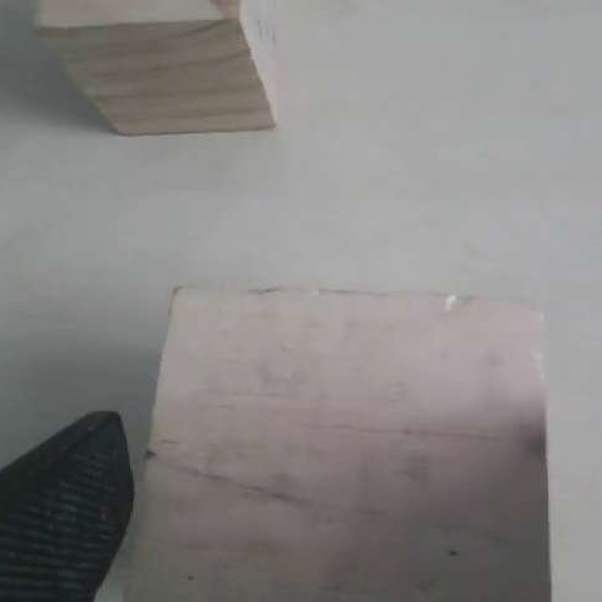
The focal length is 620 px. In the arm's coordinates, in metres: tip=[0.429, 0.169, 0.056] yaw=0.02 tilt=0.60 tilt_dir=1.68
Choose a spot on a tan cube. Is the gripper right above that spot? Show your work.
Tan cube: pixel (163, 65)
Where the gripper would land: (375, 449)
Offset right in the picture ≈ -0.070 m
Offset up in the picture ≈ 0.115 m
Picture right, in the arm's axes = (cos(yaw), sin(yaw)) = (cos(0.02), sin(0.02)) = (1.000, 0.020)
Picture up, in the arm's axes = (-sin(yaw), cos(yaw)) = (-0.020, 1.000)
Move = offset right * picture right + offset up * picture up = -0.070 * (1.000, 0.020) + 0.115 * (-0.020, 1.000) = (-0.072, 0.114) m
Goal = tip + move = (0.429, 0.169) + (-0.072, 0.114) = (0.357, 0.283) m
Length of the move = sqrt((-0.072)^2 + 0.114^2) = 0.135 m
Lined up (within 0.02 m)? 0.135 >= 0.02, so no
